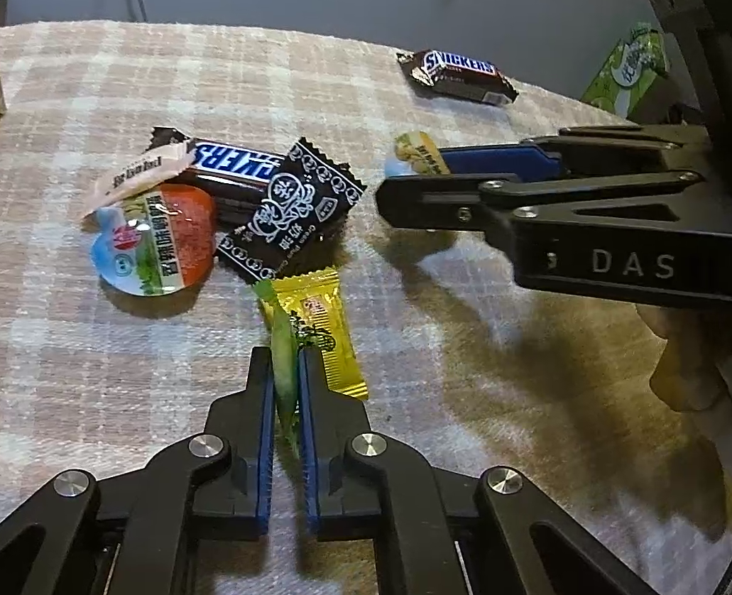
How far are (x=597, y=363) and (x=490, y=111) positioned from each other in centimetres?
17.7

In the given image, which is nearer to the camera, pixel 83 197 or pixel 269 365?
pixel 269 365

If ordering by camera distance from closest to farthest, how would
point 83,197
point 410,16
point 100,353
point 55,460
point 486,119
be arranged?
point 55,460 < point 100,353 < point 83,197 < point 486,119 < point 410,16

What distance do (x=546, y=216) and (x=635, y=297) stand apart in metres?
0.030

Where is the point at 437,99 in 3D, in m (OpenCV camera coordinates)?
(0.049, -0.122, 0.254)

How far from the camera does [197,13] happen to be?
1.749 ft

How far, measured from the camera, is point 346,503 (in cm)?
7.1

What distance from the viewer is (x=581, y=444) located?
0.166m

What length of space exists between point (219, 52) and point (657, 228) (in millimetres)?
231

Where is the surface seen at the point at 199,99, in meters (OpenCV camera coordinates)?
(-0.079, -0.096, 0.186)

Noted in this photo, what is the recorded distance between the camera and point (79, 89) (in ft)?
0.532

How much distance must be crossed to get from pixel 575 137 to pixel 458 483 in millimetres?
151

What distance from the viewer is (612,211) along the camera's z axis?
0.094 meters

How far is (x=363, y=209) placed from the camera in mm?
186

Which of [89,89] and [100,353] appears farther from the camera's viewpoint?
[89,89]

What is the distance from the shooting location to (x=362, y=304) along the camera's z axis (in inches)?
6.39

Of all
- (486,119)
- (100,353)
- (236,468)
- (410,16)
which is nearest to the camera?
(236,468)

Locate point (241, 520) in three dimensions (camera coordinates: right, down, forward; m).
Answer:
(-0.019, 0.039, 0.066)

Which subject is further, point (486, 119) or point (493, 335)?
point (486, 119)

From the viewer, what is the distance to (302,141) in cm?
14.2

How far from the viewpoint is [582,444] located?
166mm

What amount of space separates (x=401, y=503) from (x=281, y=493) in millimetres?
64

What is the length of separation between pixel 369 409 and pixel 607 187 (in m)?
0.100
